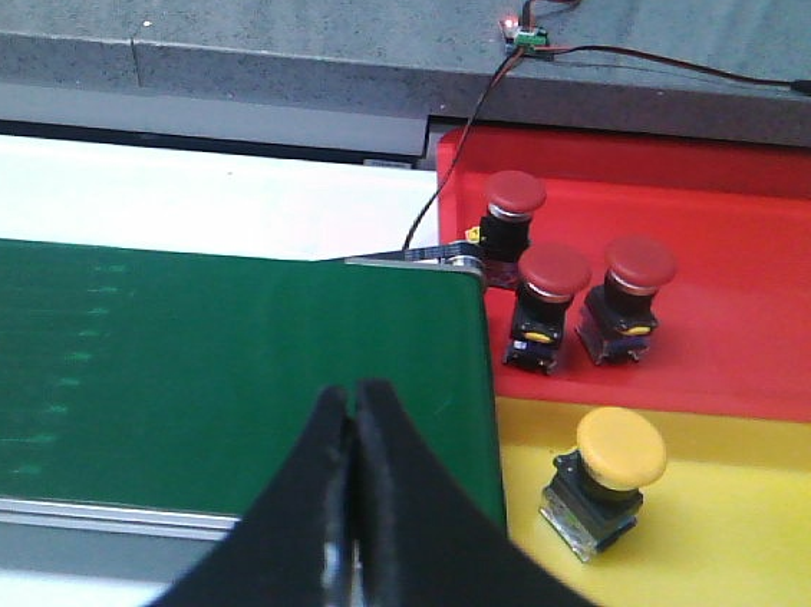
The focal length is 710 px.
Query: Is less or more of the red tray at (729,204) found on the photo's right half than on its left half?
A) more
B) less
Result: A
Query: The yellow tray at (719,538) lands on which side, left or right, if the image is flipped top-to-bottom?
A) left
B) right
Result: B
